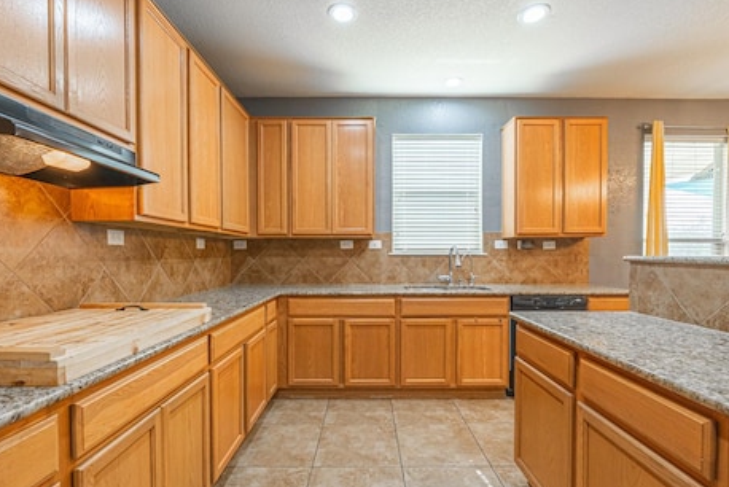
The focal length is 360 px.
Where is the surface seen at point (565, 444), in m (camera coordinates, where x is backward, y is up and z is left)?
(-1.36, -0.78, -0.78)

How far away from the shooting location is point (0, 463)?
0.73m

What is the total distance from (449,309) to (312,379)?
1240 millimetres

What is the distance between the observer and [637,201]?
3605 mm

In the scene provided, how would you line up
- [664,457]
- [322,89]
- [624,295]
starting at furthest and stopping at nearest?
[322,89] → [624,295] → [664,457]

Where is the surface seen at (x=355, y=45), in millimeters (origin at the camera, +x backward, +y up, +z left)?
(-2691, 1443, 57)

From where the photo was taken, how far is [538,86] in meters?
3.35

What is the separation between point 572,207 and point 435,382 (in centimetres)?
196

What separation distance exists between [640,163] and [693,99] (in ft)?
2.67

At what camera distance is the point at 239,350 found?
6.84ft

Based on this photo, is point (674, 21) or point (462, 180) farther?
point (462, 180)

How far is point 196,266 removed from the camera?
2866 mm

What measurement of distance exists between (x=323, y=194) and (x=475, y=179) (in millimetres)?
1537

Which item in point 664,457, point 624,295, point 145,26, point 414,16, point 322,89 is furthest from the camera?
point 322,89

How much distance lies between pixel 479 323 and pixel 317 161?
1958mm

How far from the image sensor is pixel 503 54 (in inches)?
111

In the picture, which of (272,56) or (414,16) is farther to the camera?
(272,56)

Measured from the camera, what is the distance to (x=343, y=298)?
2.93m

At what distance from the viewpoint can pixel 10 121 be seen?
0.94 metres

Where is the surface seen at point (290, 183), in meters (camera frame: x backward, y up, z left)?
(-3.25, 0.52, 0.65)

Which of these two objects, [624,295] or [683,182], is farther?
[683,182]

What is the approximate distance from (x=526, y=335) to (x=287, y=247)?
243 cm

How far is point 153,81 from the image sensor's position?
1.81m
